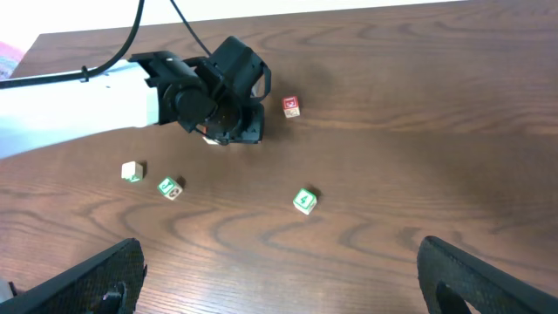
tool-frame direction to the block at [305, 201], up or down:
down
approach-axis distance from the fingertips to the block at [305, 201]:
33.5 cm
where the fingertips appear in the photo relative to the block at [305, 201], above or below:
below
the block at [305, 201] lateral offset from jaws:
right by 4.7 cm
